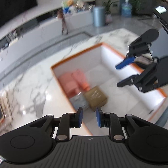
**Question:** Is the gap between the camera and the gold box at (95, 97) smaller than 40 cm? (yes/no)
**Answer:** Yes

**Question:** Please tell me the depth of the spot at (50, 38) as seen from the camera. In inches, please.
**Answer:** Its depth is about 57.9 in.

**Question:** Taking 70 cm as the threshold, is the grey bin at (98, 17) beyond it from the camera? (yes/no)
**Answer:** Yes

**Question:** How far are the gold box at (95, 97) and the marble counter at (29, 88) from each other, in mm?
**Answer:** ~321 mm

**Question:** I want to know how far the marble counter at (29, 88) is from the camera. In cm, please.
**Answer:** Maybe 41.2 cm.

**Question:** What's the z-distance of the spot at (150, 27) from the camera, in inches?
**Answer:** 59.6 in.

